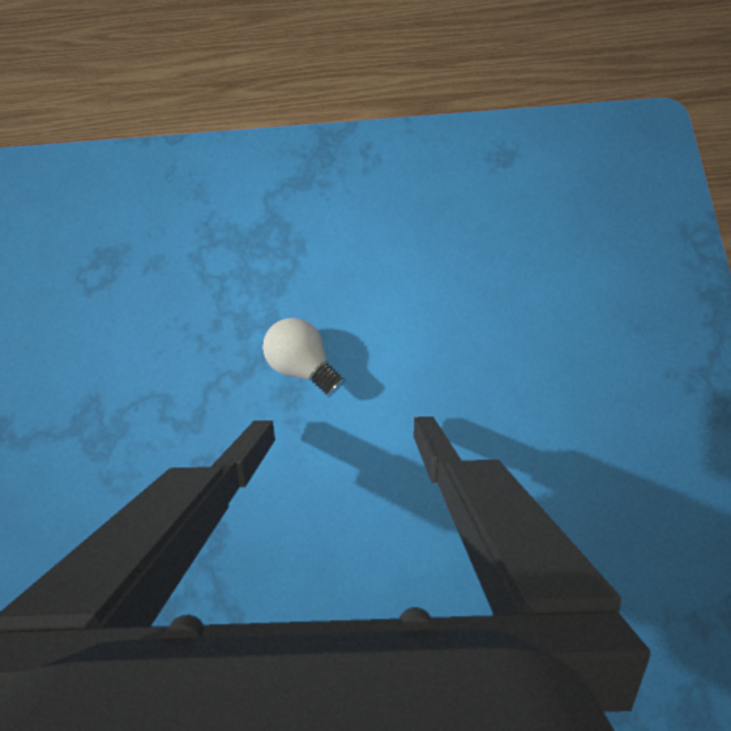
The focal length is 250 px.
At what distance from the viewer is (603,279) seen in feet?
0.49

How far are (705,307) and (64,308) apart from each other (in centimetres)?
38.7

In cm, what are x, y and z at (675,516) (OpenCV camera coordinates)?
(16.2, 7.9, 13.2)

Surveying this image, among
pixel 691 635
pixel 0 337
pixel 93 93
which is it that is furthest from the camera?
pixel 93 93

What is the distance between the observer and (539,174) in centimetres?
16.1

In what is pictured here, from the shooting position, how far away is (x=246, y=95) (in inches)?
6.96

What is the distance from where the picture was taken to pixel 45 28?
19.1cm

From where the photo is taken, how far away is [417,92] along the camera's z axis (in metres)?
0.17

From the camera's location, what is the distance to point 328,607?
131 mm

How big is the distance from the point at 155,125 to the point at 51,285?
0.13 metres

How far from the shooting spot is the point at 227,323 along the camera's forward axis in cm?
15.4

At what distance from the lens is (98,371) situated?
0.501ft

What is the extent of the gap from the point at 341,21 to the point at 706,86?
25.2 centimetres

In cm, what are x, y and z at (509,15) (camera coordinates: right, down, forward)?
(10.2, -24.9, 17.9)

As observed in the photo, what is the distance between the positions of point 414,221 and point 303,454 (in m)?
0.16

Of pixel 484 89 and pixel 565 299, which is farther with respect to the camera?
pixel 484 89

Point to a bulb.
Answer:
(300, 354)

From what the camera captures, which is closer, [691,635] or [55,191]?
[691,635]
